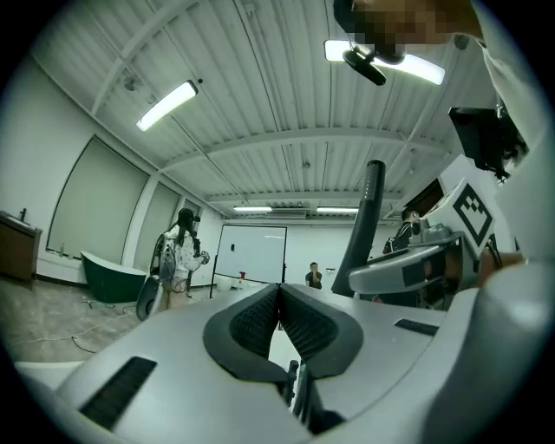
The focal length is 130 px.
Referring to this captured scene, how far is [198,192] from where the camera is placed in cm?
460.8

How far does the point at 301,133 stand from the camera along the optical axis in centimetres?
232.8

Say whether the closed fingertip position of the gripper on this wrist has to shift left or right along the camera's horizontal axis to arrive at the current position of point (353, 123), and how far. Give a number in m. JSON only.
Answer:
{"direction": "right", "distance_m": 1.470}

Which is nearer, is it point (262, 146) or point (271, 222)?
point (262, 146)

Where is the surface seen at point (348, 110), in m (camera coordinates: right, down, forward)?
(1.272, -2.051, 1.808)

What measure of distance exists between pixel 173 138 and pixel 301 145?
3.155 m

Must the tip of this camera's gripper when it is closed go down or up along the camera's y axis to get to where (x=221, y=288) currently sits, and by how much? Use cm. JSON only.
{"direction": "down", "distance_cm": 271.1}

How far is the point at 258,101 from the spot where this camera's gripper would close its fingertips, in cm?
281.9

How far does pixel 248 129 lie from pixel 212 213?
4.306m

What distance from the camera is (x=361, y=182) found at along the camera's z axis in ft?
12.197

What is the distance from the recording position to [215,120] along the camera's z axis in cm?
214.4

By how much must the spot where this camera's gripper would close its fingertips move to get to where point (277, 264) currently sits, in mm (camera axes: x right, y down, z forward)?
(-50, 912, 2722)

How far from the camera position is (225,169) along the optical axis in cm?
360.2

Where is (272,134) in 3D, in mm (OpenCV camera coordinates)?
(-131, -1835, 2460)

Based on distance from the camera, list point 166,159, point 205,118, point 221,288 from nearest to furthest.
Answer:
point 205,118, point 166,159, point 221,288

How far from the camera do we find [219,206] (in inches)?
218.91

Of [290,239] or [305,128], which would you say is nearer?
[305,128]

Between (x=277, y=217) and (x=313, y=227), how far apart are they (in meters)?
1.717

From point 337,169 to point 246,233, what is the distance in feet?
9.893

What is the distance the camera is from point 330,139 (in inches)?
89.63

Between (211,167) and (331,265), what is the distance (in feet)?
19.179

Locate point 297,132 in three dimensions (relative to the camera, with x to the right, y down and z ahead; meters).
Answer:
(0.385, -1.827, 2.349)

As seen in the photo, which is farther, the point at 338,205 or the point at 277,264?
the point at 338,205

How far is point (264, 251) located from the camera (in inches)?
116.43

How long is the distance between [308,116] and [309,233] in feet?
14.952

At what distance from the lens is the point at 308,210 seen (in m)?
5.623

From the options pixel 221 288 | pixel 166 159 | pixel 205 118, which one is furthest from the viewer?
pixel 221 288
